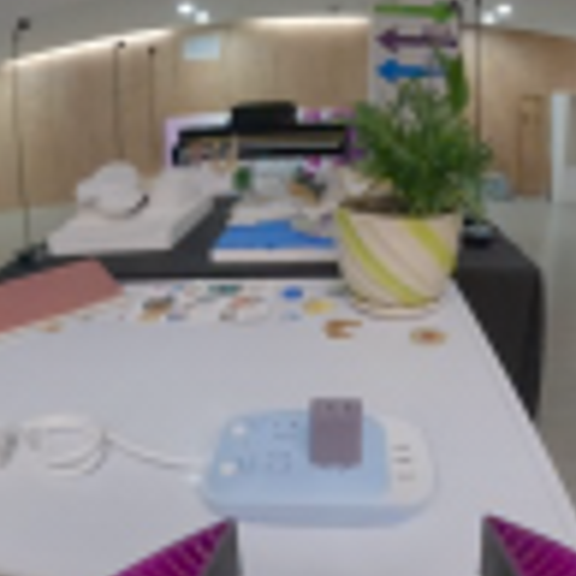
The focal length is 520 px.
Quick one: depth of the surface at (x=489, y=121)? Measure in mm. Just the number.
5113

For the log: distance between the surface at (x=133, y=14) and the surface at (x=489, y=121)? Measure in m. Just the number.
3.807

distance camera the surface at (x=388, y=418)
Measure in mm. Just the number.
450

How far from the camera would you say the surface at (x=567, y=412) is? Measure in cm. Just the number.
174.2

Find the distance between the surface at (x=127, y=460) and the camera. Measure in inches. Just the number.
17.5

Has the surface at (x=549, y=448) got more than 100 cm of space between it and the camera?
Yes.

